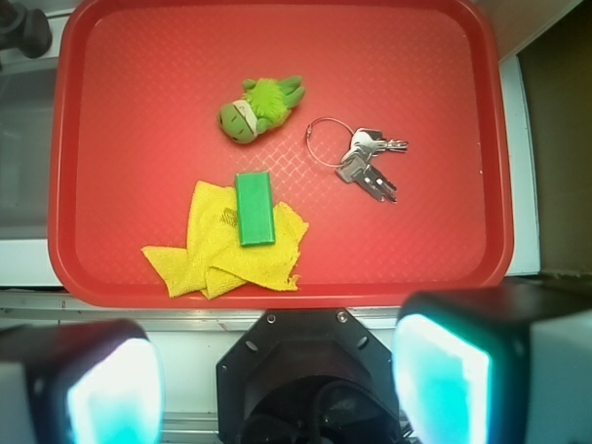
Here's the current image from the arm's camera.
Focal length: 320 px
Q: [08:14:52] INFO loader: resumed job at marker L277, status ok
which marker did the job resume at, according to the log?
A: marker L277
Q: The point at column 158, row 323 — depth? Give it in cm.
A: 26.8 cm
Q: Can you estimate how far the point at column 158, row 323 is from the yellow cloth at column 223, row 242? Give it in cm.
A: 9.2 cm
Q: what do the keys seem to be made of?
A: they look like they're made of shiny metal.
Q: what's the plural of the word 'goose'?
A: geese
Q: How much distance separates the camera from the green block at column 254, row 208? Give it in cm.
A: 26.0 cm
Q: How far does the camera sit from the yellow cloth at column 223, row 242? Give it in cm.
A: 26.3 cm
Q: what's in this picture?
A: a red tray holds a small green doll-like toy, some keys on a ring, and a green block resting on a yellow cloth, with a gripper's glowing fingers at the bottom edge.
